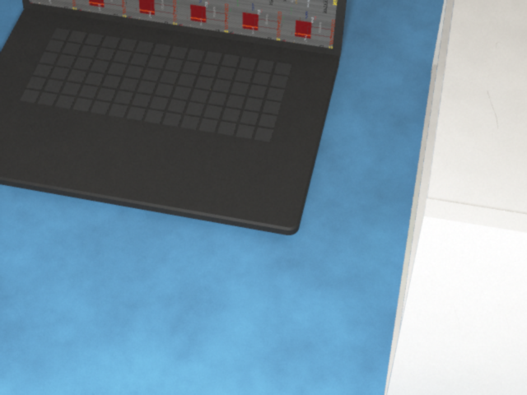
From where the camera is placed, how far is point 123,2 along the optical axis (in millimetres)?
1099

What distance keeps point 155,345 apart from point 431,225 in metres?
0.379

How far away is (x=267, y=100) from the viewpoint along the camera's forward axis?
1.045 metres

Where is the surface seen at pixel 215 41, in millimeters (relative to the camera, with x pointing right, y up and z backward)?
(-52, 169, -1100)

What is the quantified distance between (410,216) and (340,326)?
13.9cm

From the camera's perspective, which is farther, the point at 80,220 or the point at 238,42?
the point at 238,42

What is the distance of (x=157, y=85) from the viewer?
1060 millimetres

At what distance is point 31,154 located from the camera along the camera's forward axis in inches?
39.43

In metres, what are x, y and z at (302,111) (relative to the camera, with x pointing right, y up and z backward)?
(0.040, 0.088, -1.037)

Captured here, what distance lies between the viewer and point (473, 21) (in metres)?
0.670

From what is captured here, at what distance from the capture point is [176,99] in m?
1.047

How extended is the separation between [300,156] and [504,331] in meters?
0.394

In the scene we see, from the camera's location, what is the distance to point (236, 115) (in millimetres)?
1032

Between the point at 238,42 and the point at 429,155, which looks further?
the point at 238,42

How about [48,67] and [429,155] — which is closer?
[429,155]

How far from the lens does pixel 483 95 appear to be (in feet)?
2.063

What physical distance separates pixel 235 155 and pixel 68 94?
0.633 ft
